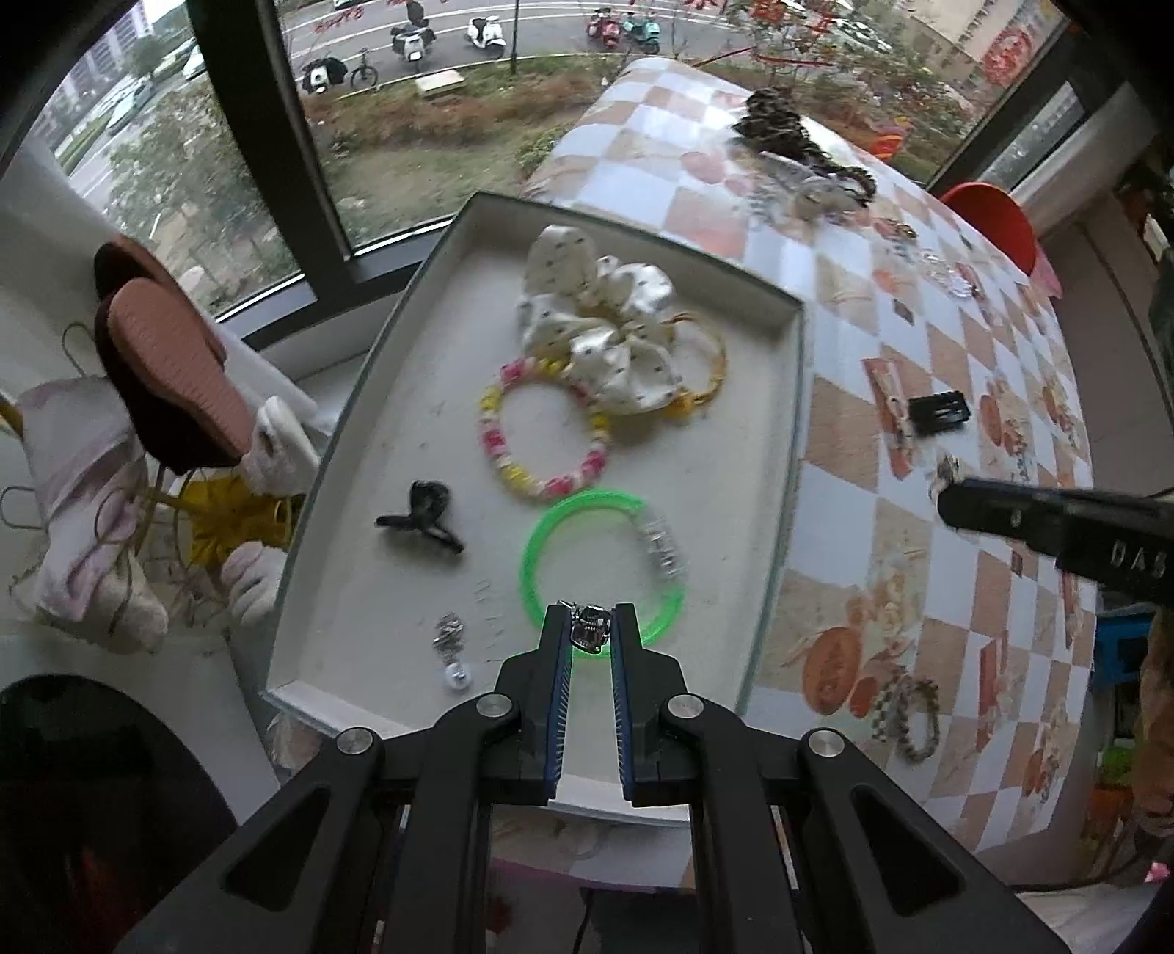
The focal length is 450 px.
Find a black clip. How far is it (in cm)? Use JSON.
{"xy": [425, 514], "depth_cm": 19.2}
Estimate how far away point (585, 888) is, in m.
0.179
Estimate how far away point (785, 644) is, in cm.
22.5
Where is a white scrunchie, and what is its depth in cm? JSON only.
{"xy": [602, 323], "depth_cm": 21.7}
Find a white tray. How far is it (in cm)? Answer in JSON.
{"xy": [777, 456], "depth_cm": 22.8}
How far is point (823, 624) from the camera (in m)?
0.231
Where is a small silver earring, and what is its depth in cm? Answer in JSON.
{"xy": [588, 629], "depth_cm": 13.0}
